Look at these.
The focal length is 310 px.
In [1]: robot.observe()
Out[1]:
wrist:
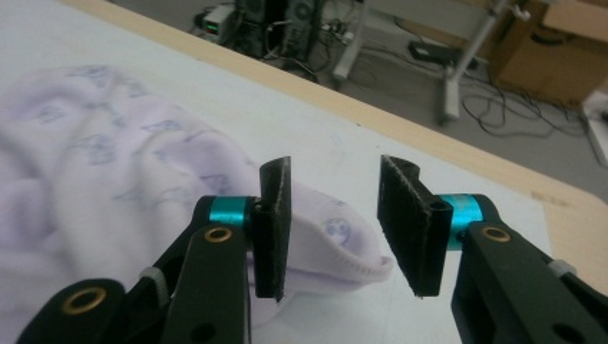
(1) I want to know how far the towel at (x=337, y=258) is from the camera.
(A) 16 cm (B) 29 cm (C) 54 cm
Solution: A
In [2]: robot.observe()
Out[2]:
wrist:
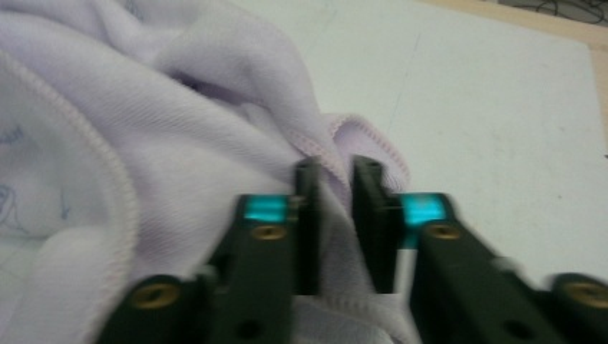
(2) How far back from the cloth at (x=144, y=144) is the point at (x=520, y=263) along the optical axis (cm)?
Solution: 3 cm
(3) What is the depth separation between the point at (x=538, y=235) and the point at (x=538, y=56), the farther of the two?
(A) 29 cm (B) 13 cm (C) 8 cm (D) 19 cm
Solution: C
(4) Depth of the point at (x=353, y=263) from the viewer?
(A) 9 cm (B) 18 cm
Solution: A
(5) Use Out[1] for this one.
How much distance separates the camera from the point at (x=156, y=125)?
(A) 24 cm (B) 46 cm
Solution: A
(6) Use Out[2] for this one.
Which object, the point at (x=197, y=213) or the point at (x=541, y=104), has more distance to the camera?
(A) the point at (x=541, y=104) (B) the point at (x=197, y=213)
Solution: A
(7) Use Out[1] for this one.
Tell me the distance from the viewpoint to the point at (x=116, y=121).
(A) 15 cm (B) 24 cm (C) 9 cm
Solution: B
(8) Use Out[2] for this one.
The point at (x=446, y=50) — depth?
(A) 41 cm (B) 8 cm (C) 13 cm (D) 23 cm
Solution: D
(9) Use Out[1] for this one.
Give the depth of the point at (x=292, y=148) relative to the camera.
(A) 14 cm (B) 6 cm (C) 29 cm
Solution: C
